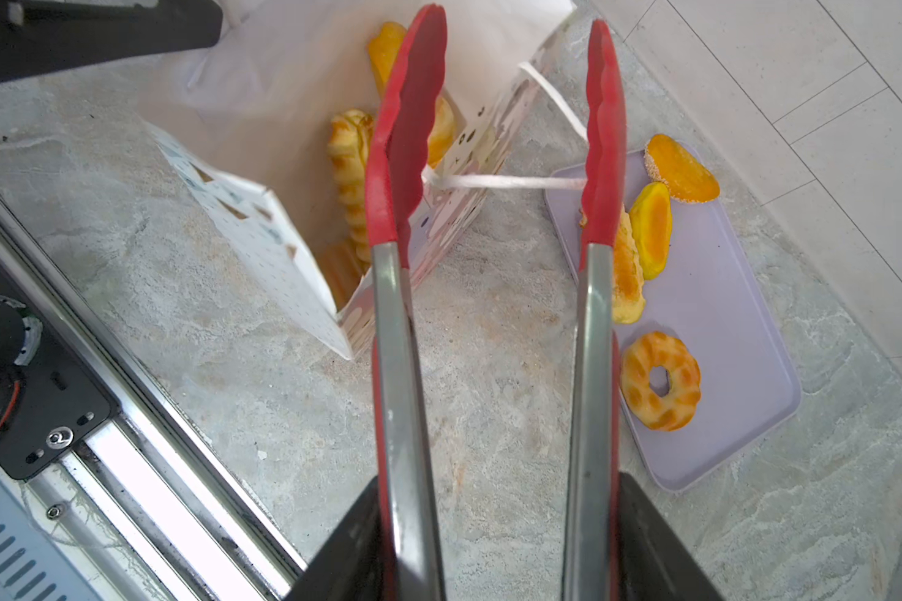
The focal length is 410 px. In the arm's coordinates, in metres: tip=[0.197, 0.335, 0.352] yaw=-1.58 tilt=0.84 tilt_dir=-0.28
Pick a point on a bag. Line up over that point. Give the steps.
Bag: at (240, 104)
Spot straight below the gripper: (395, 436)
Offset right in the image ≈ -0.113 m
Offset up in the image ≈ 0.174 m
Image right, in the arm's axes = (cos(yaw), sin(yaw)) = (cos(-1.58), sin(-1.58)) = (-0.009, -1.000)
Image up, in the arm's axes = (-sin(yaw), cos(yaw)) = (1.000, -0.009)
Move = offset right × image right + offset up × image up = -0.113 × (-0.009, -1.000) + 0.174 × (1.000, -0.009) = (0.175, 0.111) m
New position = tip + move = (0.197, 0.335) + (0.175, 0.111) = (0.372, 0.446) m
Length of the move = √(0.175² + 0.111²) = 0.207 m
Lined up before the move (within 0.02 m)? 0.207 ≥ 0.02, so no
